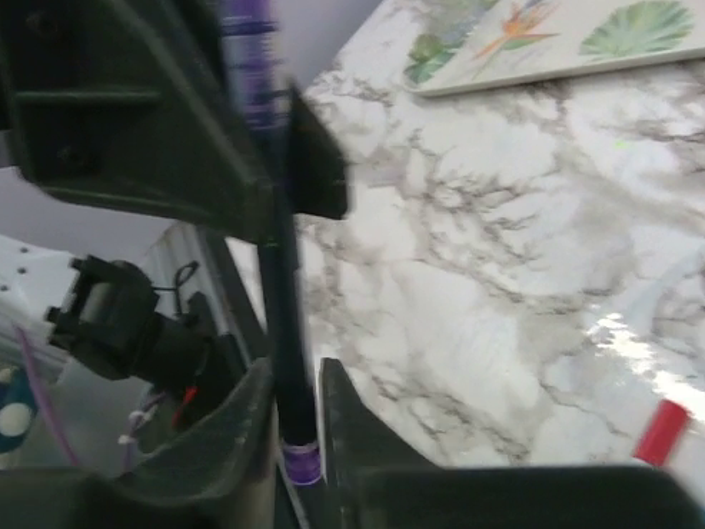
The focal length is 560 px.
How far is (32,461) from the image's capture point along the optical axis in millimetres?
679

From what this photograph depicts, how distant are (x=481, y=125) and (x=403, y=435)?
1.301 feet

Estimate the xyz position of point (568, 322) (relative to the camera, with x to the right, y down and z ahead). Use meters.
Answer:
(0.120, 0.032, 0.316)

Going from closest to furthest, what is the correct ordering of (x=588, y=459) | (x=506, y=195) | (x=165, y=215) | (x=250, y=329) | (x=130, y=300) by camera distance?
(x=165, y=215) → (x=588, y=459) → (x=506, y=195) → (x=130, y=300) → (x=250, y=329)

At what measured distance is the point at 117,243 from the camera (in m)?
0.754

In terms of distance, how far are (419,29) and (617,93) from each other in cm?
27.0

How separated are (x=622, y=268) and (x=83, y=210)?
64.2cm

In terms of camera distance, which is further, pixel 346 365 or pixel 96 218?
pixel 96 218

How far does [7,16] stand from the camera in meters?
0.123

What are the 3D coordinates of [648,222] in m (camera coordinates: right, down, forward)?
(0.162, -0.023, 0.316)

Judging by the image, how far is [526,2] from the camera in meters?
0.484

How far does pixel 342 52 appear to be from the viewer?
2.250 feet

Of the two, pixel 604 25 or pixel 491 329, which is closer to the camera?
pixel 491 329

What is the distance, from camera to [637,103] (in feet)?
1.193

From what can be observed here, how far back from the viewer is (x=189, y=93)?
0.338ft

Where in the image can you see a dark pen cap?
[286, 309]

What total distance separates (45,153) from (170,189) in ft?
0.135

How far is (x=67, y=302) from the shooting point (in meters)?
0.430
